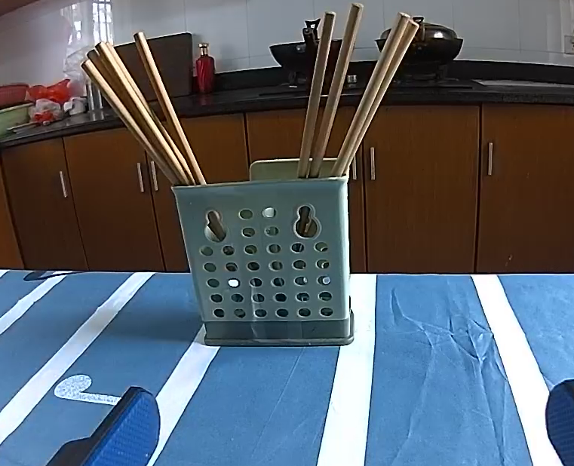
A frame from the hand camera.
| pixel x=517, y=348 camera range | 33.5 centimetres |
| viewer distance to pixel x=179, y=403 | 32.2 centimetres |
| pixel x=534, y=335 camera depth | 34.9 centimetres |
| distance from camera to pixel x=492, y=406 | 27.7 centimetres |
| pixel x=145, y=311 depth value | 46.1 centimetres |
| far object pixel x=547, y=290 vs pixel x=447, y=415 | pixel x=547, y=290 |
